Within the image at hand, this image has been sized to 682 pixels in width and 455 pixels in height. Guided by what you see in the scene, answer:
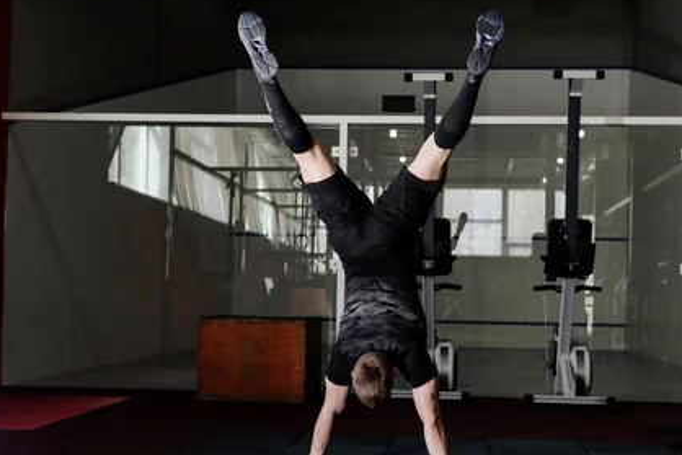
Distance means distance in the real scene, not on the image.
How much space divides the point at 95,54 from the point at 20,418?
3805 mm

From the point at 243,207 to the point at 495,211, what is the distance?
232cm

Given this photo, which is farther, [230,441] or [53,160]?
[53,160]

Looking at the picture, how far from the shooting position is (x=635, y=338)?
755 cm

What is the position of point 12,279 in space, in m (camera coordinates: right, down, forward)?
(-2.71, 0.44, 7.07)

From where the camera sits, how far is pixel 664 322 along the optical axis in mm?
7497

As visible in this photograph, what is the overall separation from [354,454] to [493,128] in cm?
419

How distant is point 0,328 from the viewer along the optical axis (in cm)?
695

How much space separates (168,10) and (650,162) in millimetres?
5164

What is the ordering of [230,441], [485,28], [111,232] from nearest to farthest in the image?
[485,28] → [230,441] → [111,232]

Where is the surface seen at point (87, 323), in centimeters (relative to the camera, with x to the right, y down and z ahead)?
(-237, 90, 795)

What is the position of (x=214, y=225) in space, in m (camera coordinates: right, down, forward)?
(-1.19, -0.01, 7.97)

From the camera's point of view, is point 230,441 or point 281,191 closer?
point 230,441

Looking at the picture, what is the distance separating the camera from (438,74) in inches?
252

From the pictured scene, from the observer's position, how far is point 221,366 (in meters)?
6.57

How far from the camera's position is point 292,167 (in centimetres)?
769

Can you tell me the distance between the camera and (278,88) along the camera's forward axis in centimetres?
392

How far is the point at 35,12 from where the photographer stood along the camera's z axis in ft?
23.9

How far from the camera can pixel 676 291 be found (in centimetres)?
720

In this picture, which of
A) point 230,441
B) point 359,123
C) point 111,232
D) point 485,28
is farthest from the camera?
point 111,232

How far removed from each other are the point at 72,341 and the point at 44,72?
7.90ft

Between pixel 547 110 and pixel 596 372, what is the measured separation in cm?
295

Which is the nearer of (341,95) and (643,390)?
(643,390)
